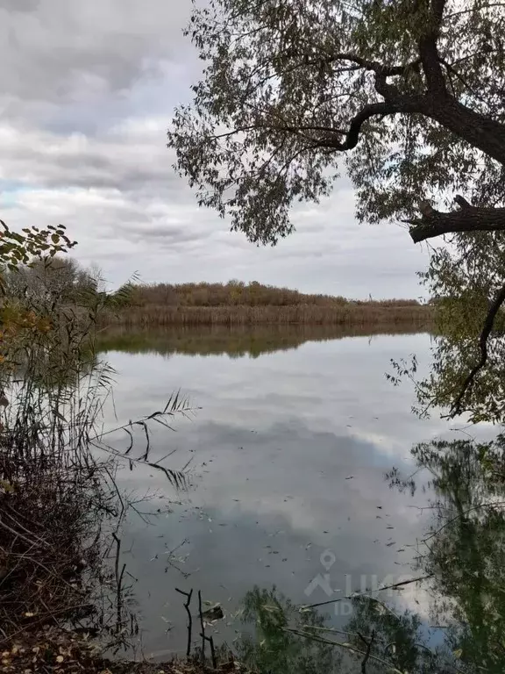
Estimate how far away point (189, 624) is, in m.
2.876
